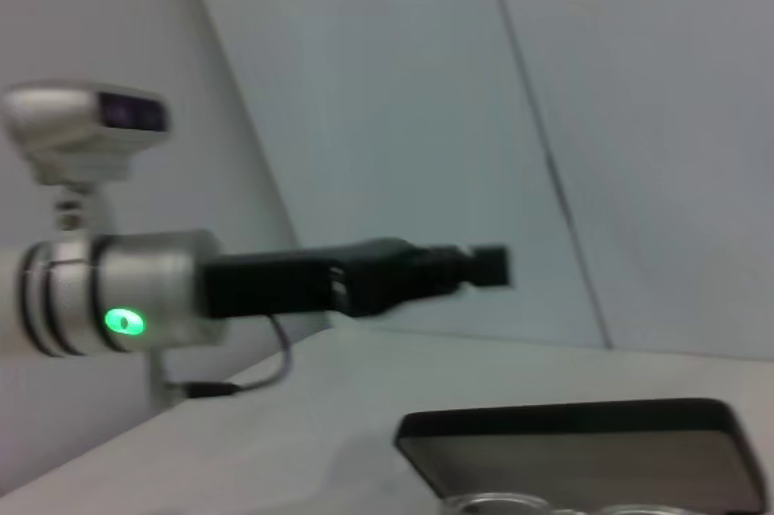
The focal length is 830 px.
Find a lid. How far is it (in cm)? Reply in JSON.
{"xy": [679, 453], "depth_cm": 32.9}
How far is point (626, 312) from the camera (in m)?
0.607
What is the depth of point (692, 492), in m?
0.347
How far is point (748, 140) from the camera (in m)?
0.479
